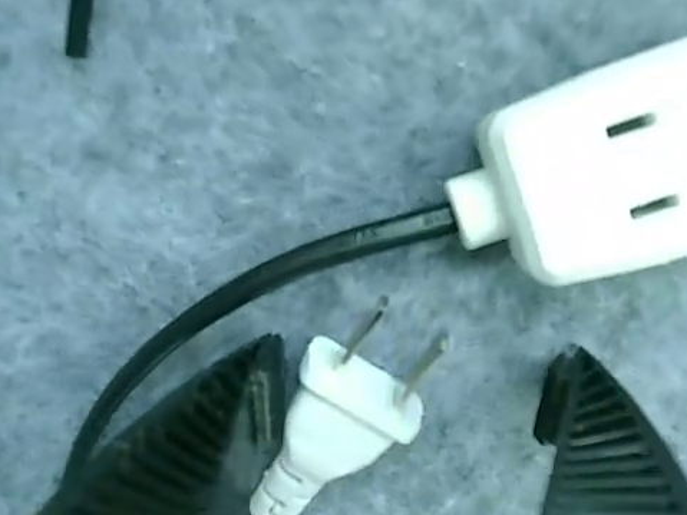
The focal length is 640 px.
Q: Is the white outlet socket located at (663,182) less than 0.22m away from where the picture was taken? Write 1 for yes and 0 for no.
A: 1
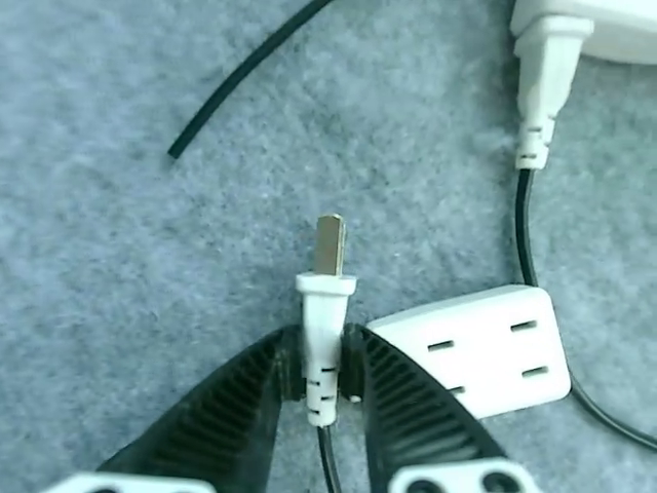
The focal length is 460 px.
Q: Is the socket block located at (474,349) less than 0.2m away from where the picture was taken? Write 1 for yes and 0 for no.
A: 1
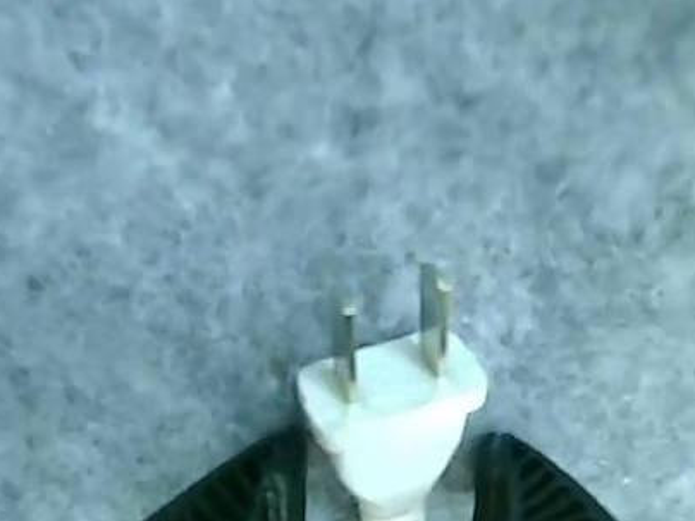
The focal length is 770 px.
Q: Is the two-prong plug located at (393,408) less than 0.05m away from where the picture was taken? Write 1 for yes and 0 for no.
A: 0
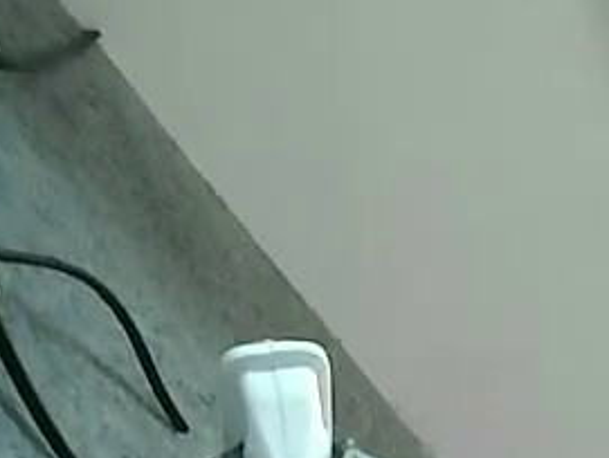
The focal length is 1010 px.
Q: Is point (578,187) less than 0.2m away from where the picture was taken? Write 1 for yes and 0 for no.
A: 0
